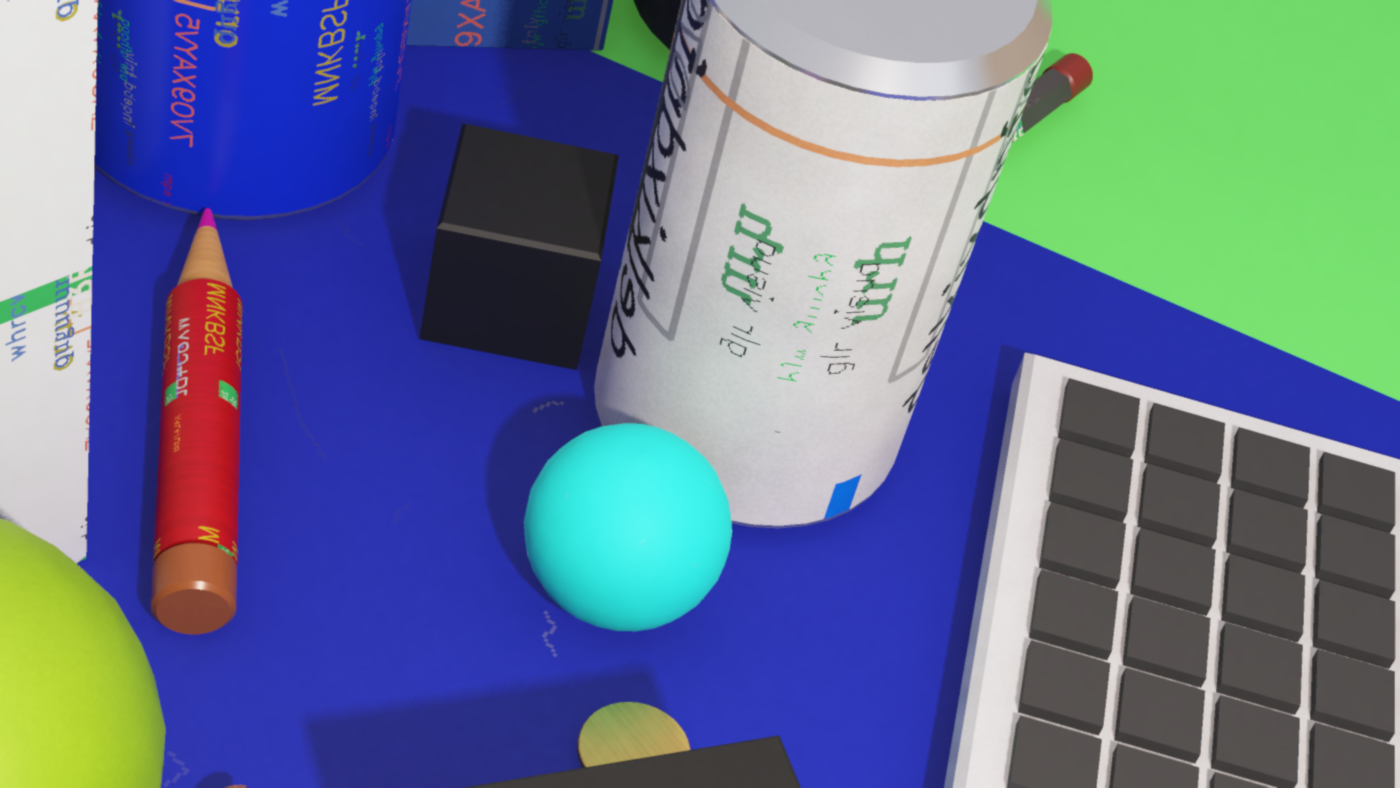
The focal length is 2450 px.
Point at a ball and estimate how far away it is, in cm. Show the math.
Location: (627, 527)
Edges: (524, 527), (731, 527)
Span in the image = 731 - 524 = 207 px
Physical span ≈ 3.9 cm
Distance from the camera = focal length × physical span / span in the image = 2450 × 3.9 / 207 = 46.2 cm
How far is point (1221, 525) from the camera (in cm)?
50.9
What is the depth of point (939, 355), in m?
0.55
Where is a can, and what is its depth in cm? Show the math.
Location: (809, 233)
Edges: (635, 203), (961, 278)
Span in the image = √((961 - 635)² + (278 - 203)²) = 335 px
Physical span ≈ 6.4 cm
Distance from the camera = focal length × physical span / span in the image = 2450 × 6.4 / 335 = 46.8 cm
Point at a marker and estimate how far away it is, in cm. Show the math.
Location: (199, 445)
Edges: (160, 420), (239, 421)
Span in the image = √((239 - 160)² + (421 - 420)²) = 79 px
Physical span ≈ 1.5 cm
Distance from the camera = focal length × physical span / span in the image = 2450 × 1.5 / 79 = 46.5 cm
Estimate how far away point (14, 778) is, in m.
0.35
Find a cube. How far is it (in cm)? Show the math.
Location: (518, 246)
Edges: (496, 354), (539, 139)
Span in the image = √((539 - 496)² + (354 - 139)²) = 219 px
Physical span ≈ 4.7 cm
Distance from the camera = focal length × physical span / span in the image = 2450 × 4.7 / 219 = 52.6 cm
